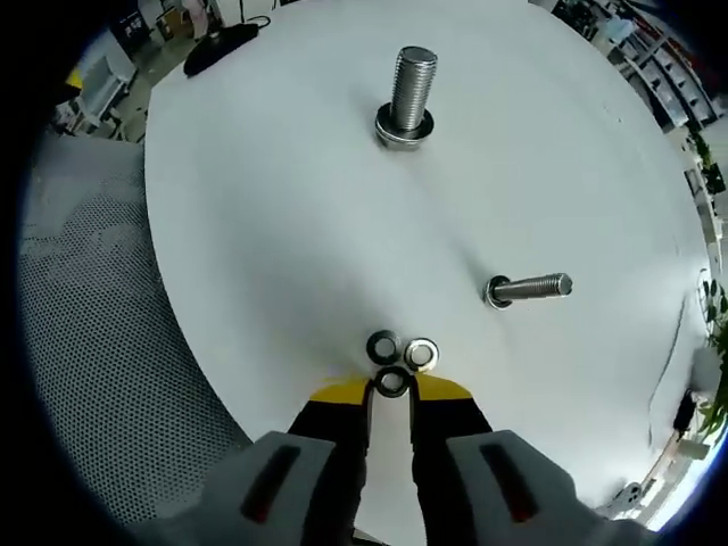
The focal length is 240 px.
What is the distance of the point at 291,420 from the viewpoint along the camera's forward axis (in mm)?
115

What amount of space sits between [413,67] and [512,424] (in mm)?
211

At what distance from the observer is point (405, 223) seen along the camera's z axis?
0.132 meters

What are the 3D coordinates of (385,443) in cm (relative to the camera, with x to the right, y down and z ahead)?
(0.2, 10.1, 11.6)

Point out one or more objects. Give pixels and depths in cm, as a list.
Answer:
- dark washer (393, 381): 12.0 cm
- bolt (529, 288): 9.1 cm
- white worktop (286, 228): 12.9 cm

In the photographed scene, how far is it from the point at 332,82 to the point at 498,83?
0.503 feet

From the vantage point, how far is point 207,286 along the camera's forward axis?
12.3 centimetres

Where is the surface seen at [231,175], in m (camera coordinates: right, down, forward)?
(-0.103, -0.066, 0.133)

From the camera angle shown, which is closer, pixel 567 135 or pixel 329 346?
pixel 329 346

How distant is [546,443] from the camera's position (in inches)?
4.60

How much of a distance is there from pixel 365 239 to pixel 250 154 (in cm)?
10.5

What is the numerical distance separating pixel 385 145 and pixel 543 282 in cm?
12.0

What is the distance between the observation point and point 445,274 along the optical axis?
0.130 m

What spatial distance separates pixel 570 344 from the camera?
127 millimetres

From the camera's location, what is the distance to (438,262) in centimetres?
13.0

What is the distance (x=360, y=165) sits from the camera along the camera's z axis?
13.6 centimetres
